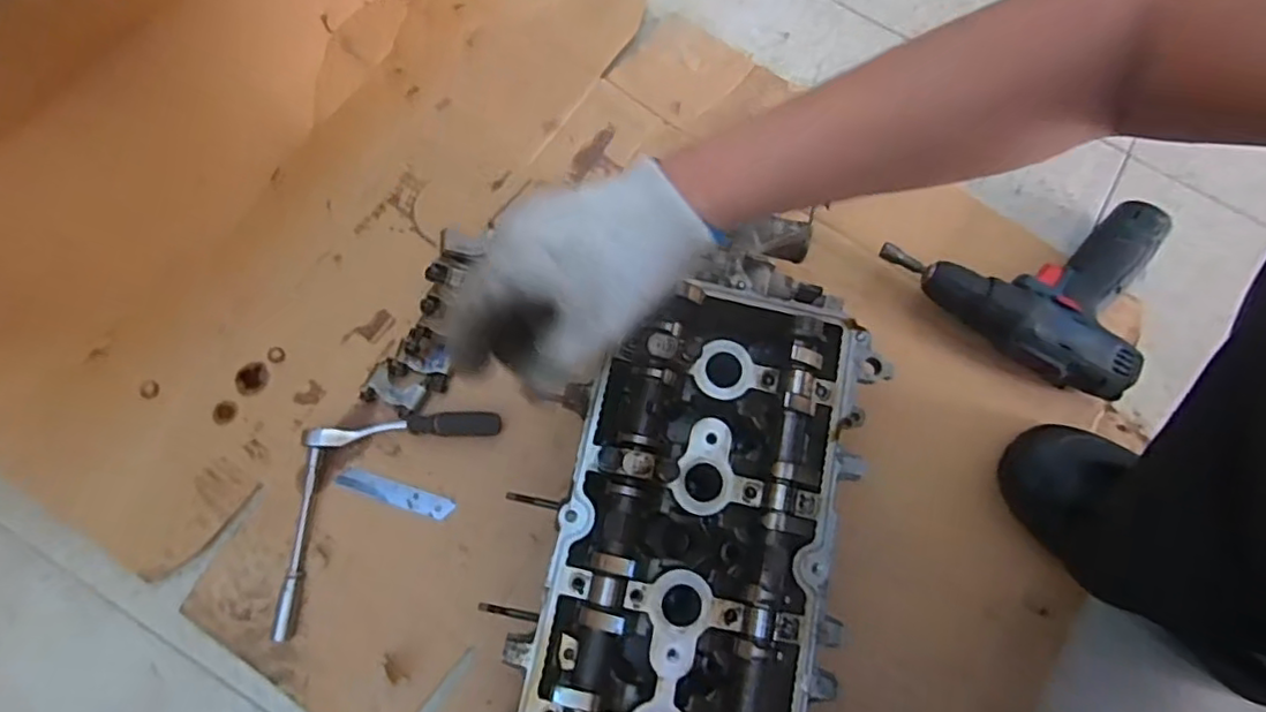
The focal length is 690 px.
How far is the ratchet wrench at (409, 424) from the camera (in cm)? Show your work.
Opposite edges: (303, 437), (502, 420)
Real size parallel to the image plane ≈ 15.8 cm
Apparent size = √((502 − 303)² + (437 − 420)²) = 200 px
Depth = focal length × real size / apparent size = 690 × 15.8 / 200 = 54.5 cm
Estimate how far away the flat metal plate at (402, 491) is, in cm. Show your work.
Opposite edges: (337, 474), (452, 513)
Real size parallel to the image plane ≈ 9.7 cm
Apparent size = √((452 − 337)² + (513 − 474)²) = 121 px
Depth = focal length × real size / apparent size = 690 × 9.7 / 121 = 55.3 cm
